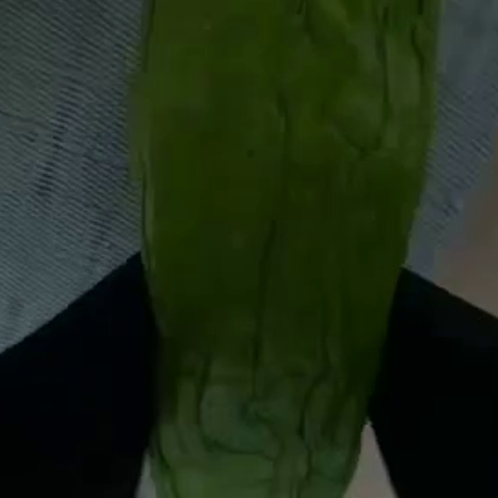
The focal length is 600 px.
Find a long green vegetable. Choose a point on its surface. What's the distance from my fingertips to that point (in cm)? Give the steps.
Where the fingertips would meet: at (259, 278), depth ≈ 11.0 cm
Long green vegetable: at (282, 119), depth ≈ 6.7 cm
Forward = object depth - fingertip depth = 6.7 - 11.0 = -4.3 cm
Right of the fingertips ≈ -0.1 cm
Down from the fingertips ≈ -2.5 cm
Straight-line distance = √(forward² + right² + down²) = √((-4.3)² + (-0.1)² + (-2.5)²) = 5.0 cm
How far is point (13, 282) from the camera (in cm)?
11.7
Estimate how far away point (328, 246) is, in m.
0.071
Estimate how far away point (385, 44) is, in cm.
6.6
